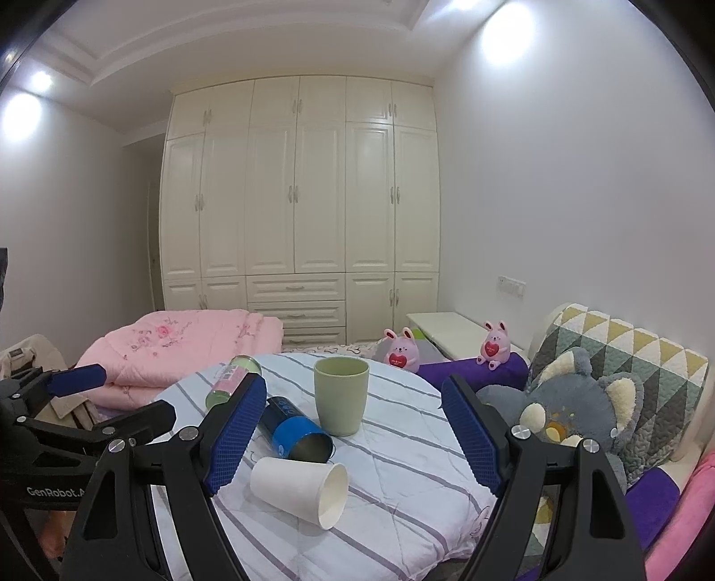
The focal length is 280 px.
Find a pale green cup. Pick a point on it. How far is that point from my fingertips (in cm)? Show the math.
Where the fingertips would meet: at (354, 382), depth: about 12.9 cm
Pale green cup: at (341, 378), depth: about 34.4 cm
Ahead = object depth - fingertip depth = 34.4 - 12.9 = 21.5 cm
Right of the fingertips: about -1.6 cm
Down from the fingertips: about 5.5 cm
Distance = sqrt(ahead^2 + right^2 + down^2) = sqrt(21.5^2 + (-1.6)^2 + 5.5^2) = 22.2 cm
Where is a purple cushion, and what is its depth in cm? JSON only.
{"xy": [512, 374], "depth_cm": 82.5}
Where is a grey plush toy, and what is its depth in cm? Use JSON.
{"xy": [567, 408], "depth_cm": 52.3}
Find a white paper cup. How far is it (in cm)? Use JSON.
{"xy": [311, 491], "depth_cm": 20.4}
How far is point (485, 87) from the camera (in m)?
1.158
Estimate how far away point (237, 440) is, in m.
0.083
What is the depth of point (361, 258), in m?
2.153
